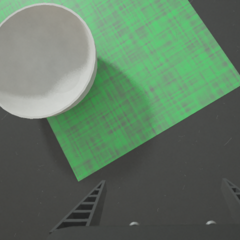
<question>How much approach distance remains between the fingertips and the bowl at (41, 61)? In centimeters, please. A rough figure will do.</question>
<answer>about 24 centimetres</answer>
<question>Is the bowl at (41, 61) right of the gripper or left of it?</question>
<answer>left</answer>
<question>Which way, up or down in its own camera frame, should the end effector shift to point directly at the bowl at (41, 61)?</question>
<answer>up</answer>
